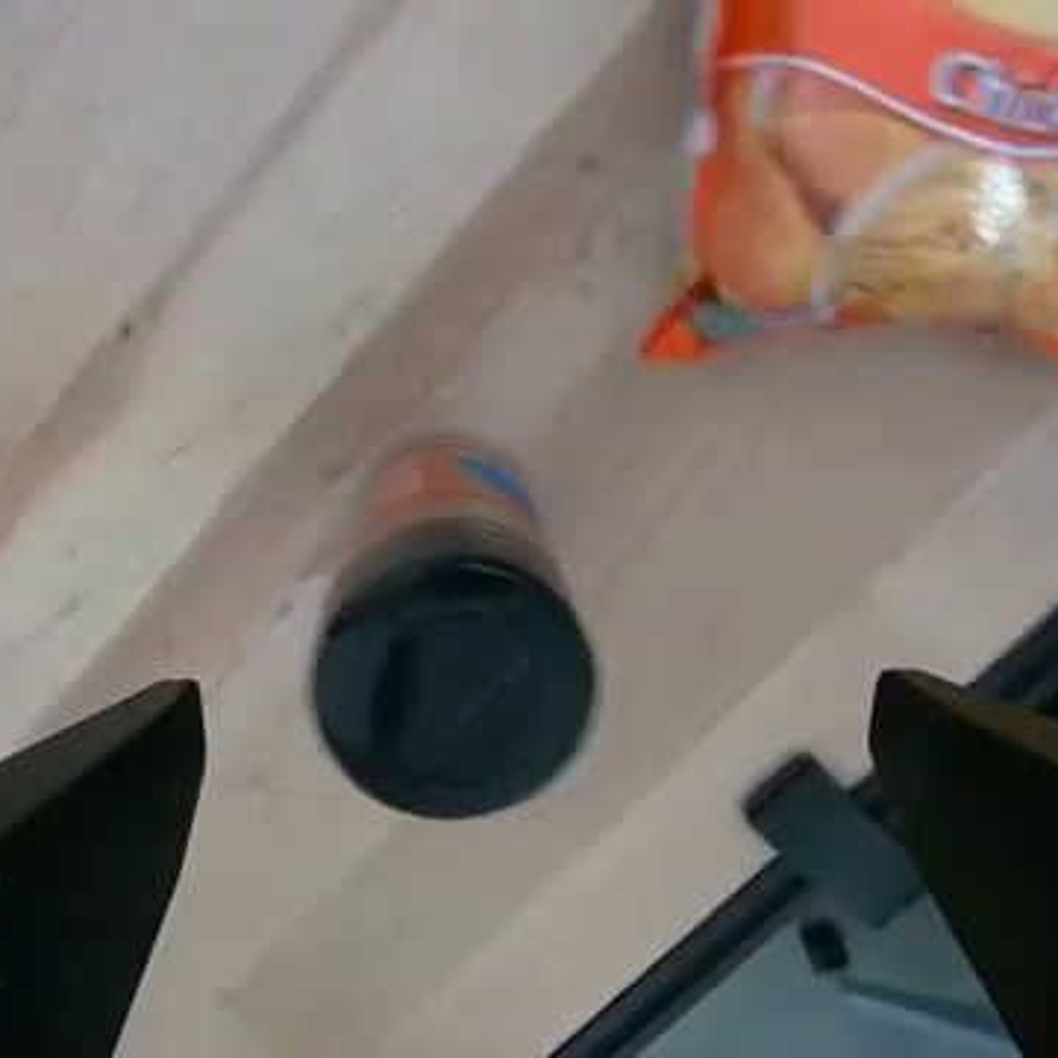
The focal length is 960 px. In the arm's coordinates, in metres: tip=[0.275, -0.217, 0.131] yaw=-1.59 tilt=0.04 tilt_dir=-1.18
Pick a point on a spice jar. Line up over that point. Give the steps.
Spice jar: pixel (451, 627)
Going straight down, the gripper lands at: (502, 592)
Gap right in the image: about -0.008 m
Gap up in the image: about -0.004 m
Image right, in the arm's axes = (cos(yaw), sin(yaw)) = (cos(-1.59), sin(-1.59)) = (-0.019, -1.000)
Image up, in the arm's axes = (-sin(yaw), cos(yaw)) = (1.000, -0.019)
Move = gap right * image right + gap up * image up = -0.008 * (-0.019, -1.000) + (-0.004) * (1.000, -0.019) = (-0.004, 0.008) m
Target = tip + move = (0.275, -0.217) + (-0.004, 0.008) = (0.271, -0.209) m
Length of the move = sqrt((-0.004)^2 + 0.008^2) = 0.009 m
Lined up before the move (within 0.02 m)? 0.009 < 0.02, so yes
